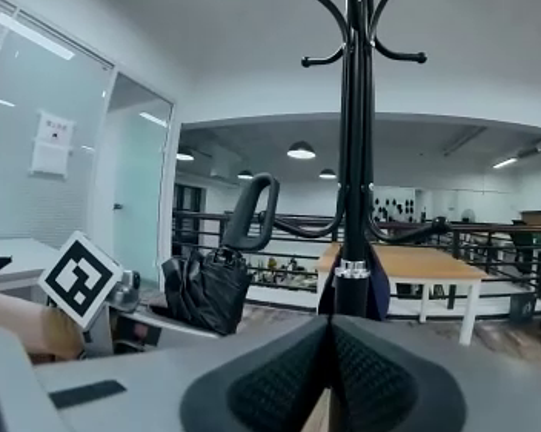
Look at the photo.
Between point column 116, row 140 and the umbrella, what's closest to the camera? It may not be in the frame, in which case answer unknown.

The umbrella.

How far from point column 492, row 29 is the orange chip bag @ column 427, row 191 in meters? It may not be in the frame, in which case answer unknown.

unknown

